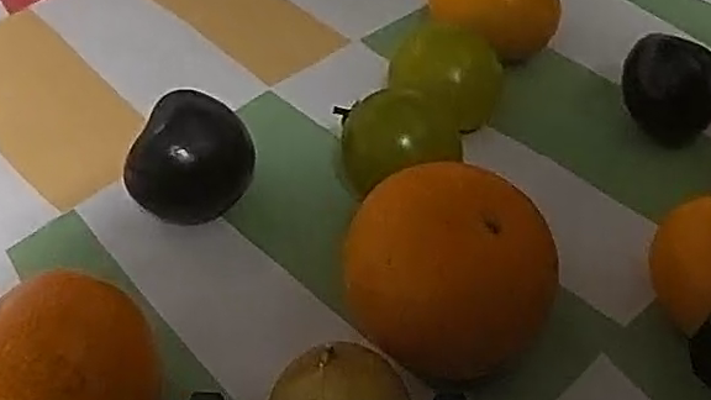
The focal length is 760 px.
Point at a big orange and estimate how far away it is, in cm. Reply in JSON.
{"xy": [447, 256], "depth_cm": 12.7}
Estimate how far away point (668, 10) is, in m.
0.23
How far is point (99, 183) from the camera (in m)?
0.19
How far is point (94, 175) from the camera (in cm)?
19.3
